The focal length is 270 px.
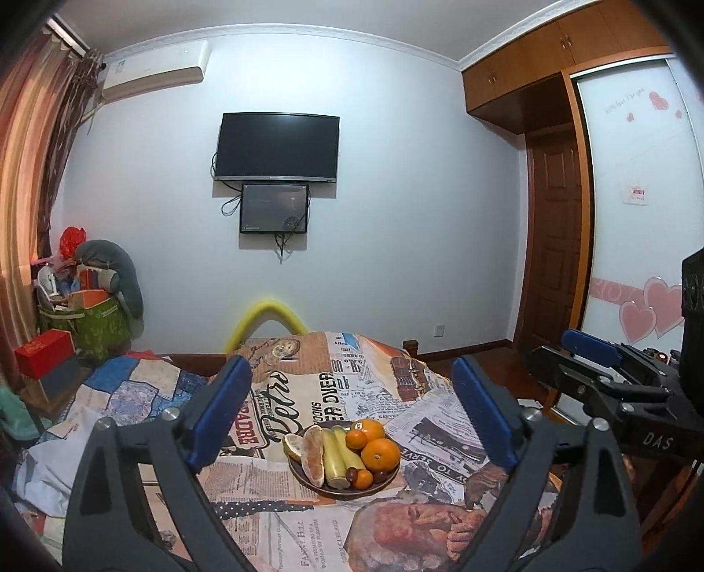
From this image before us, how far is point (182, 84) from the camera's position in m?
1.16

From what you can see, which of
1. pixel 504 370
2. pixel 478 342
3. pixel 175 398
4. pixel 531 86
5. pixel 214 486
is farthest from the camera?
pixel 478 342

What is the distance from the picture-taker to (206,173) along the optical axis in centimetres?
136.2

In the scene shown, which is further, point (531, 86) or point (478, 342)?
point (478, 342)

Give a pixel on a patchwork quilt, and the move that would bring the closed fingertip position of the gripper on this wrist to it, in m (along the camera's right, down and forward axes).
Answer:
(131, 387), offset (-0.804, 0.343, 0.552)

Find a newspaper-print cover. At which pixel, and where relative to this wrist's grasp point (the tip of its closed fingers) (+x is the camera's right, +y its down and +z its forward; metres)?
(352, 387), offset (-0.002, 0.243, 0.558)

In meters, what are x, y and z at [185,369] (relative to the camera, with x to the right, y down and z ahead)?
(-0.697, 0.354, 0.926)

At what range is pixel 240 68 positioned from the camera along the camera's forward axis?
1.26m

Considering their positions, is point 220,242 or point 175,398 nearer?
point 175,398

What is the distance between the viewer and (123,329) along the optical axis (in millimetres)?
1229

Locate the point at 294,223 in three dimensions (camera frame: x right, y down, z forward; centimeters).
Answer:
(-33.7, -34.5, 149.9)

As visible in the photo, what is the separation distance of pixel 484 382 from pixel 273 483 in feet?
1.34

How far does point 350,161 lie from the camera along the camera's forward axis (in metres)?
1.60

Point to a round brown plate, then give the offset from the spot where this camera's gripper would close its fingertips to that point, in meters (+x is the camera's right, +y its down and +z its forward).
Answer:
[328,491], offset (-0.037, 0.277, 0.187)

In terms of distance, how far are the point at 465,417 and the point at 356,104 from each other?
5.995 feet

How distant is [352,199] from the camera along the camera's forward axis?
1648 mm

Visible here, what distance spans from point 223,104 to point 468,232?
1979mm

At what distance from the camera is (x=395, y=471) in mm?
367

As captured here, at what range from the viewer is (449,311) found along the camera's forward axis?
79.93 inches

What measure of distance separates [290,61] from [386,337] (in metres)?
2.08

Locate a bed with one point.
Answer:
[307,528]
